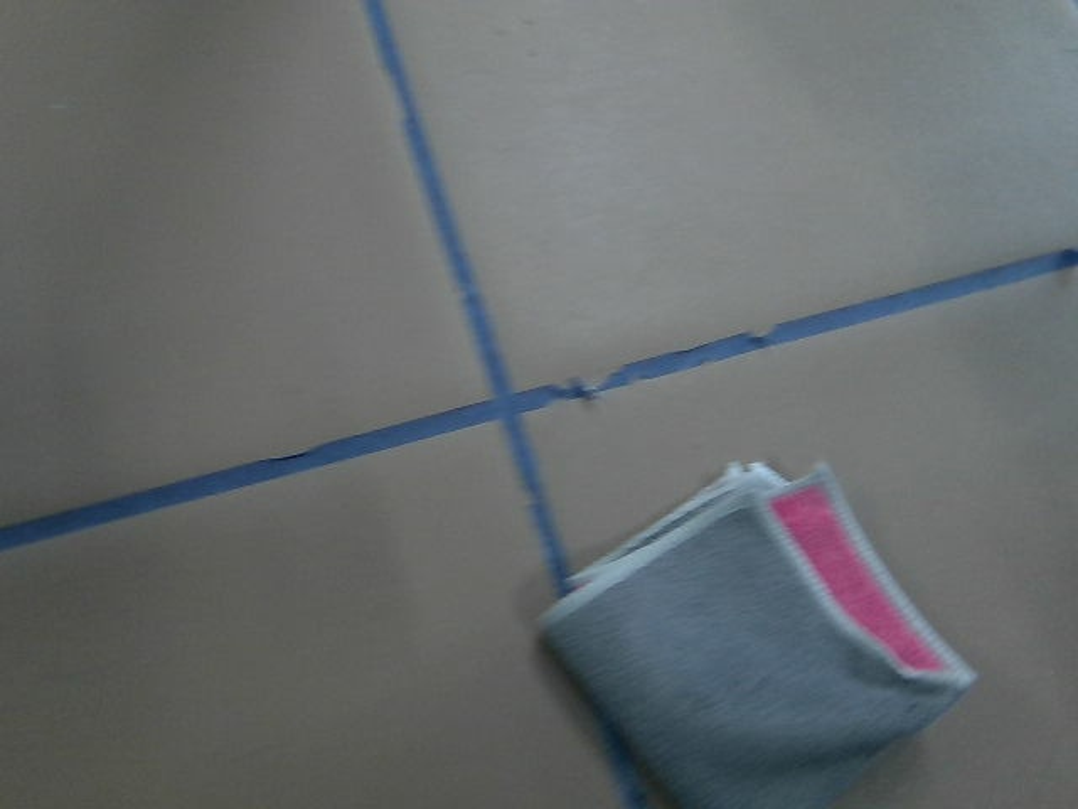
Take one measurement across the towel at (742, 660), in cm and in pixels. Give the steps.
Real size: about 13.7 cm
Opposite edges: (629, 741), (881, 563)
Size in pixels = sqrt((881 - 629)^2 + (741 - 563)^2) = 309 px
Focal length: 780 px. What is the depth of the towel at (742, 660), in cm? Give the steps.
Distance from the camera = focal length * real size / size in pixels = 780 * 13.7 / 309 = 34.6 cm
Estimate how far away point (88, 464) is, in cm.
34.6
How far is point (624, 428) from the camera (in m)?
0.364
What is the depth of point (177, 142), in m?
0.394
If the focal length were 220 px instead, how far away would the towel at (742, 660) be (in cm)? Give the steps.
Distance from the camera = focal length * real size / size in pixels = 220 * 13.7 / 309 = 9.8 cm
